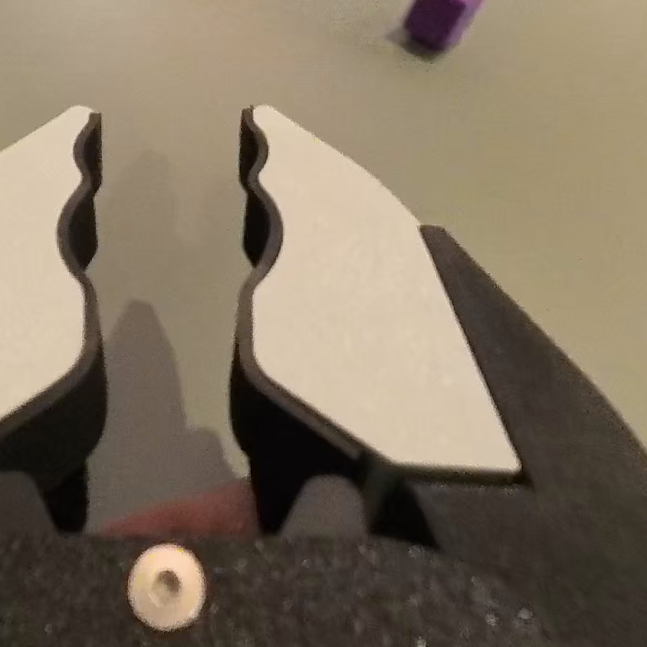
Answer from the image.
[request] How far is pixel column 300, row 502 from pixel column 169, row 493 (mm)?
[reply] It comes to 113 mm.
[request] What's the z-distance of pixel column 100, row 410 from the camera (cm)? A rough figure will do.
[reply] 8 cm from the camera.
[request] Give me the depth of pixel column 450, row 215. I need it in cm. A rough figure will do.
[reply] That's 22 cm.
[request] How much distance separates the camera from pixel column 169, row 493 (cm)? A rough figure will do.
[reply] It's roughly 17 cm from the lens.
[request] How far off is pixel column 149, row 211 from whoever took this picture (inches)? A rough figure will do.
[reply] Maybe 8 in.
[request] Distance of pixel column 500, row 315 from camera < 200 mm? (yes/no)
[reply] Yes.
